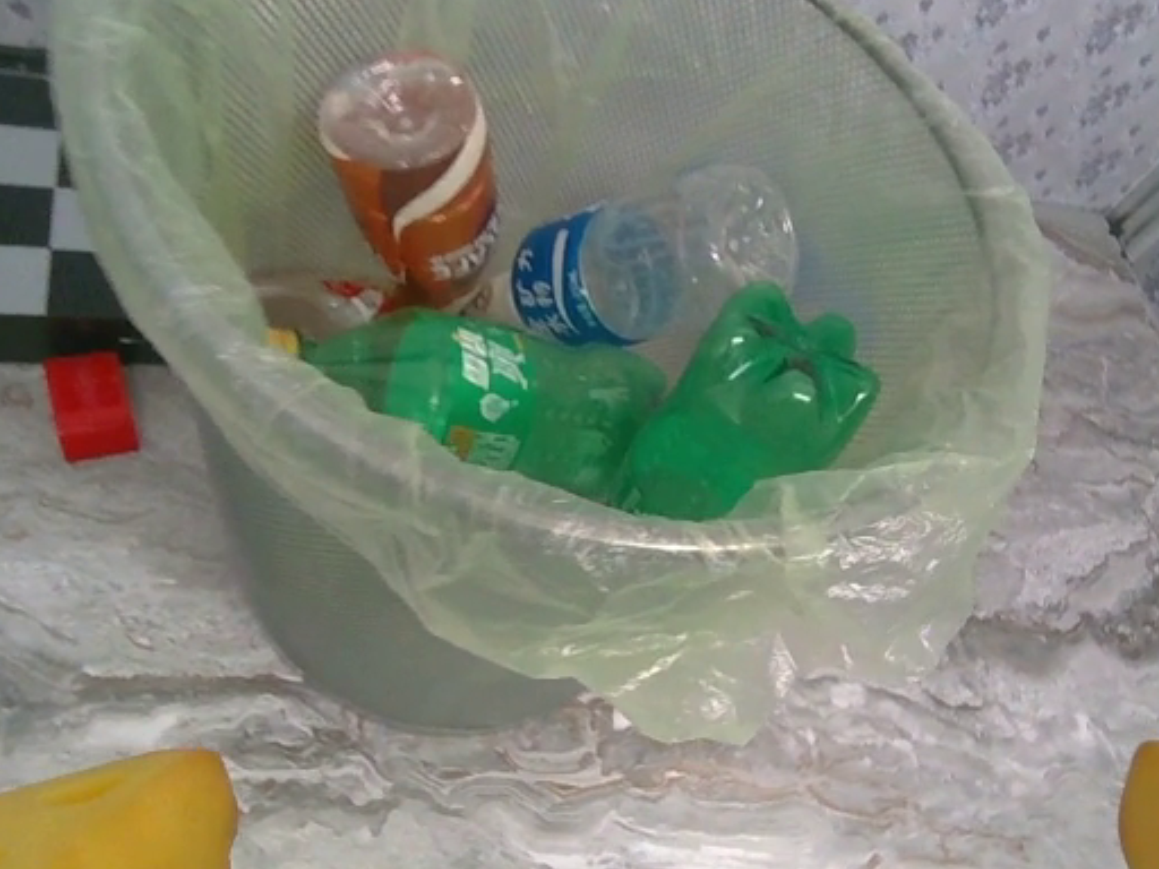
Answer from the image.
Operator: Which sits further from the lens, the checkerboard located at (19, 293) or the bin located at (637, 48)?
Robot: checkerboard
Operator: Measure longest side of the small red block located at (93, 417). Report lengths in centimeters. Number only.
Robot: 4.9
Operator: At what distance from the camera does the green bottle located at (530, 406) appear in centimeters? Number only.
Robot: 31.3
